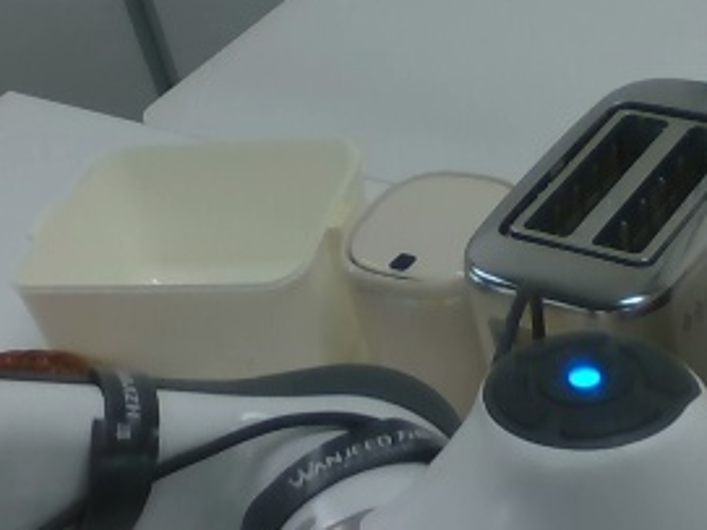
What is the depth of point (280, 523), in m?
0.561
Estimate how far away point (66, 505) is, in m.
0.571
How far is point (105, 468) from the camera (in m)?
0.571
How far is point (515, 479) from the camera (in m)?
0.502
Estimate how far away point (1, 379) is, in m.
0.564
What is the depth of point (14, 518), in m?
0.563
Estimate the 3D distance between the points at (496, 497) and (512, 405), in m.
0.030
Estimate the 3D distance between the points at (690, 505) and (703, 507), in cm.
0.6
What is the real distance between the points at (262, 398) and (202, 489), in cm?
4.1
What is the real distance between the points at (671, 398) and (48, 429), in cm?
21.7
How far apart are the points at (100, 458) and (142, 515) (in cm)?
3.3
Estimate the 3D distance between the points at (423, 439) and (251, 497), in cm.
6.7
